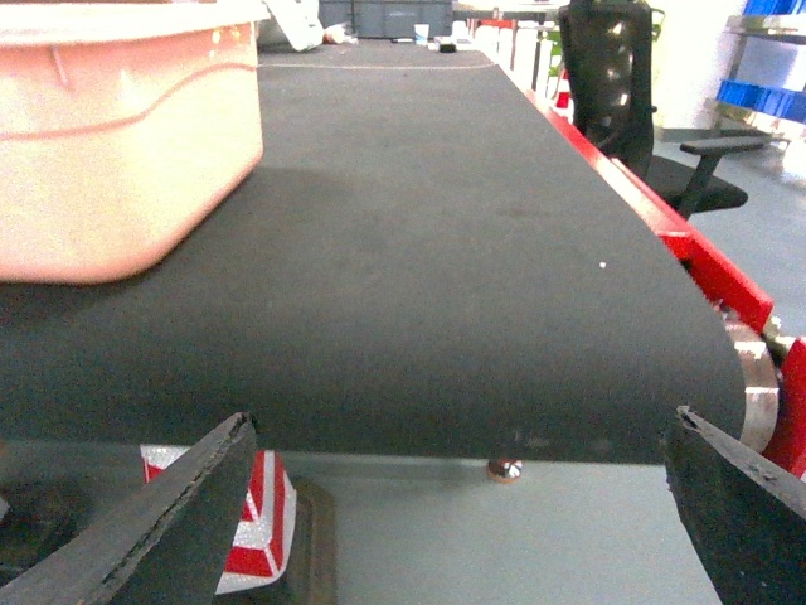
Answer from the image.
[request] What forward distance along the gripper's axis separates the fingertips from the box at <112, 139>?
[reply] around 201 millimetres
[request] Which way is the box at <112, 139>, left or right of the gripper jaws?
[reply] left
